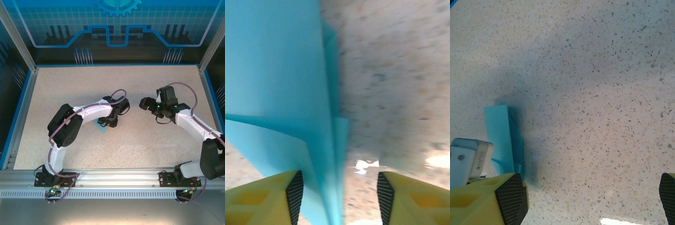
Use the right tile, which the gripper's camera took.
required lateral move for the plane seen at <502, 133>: Left.
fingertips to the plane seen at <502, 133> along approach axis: 19.5 cm.
